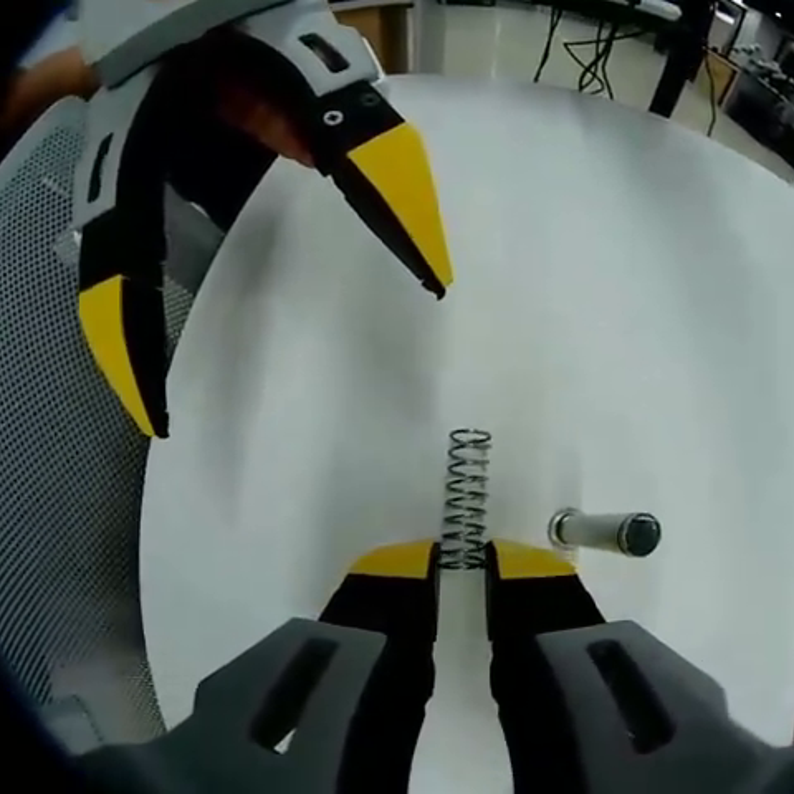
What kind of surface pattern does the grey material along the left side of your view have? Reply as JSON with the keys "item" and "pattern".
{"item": "grey material on the left", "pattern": "fine mesh of small holes"}
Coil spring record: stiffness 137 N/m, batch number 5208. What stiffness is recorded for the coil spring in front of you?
137 N/m
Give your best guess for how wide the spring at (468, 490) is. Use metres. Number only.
0.016
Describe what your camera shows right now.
A gripper with yellow-tipped jaws holds a metal coil spring over a white table, with a small cylindrical part lying to its right and a second, open gripper at the upper left.
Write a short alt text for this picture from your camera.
Gripper holding a coil spring above a white table
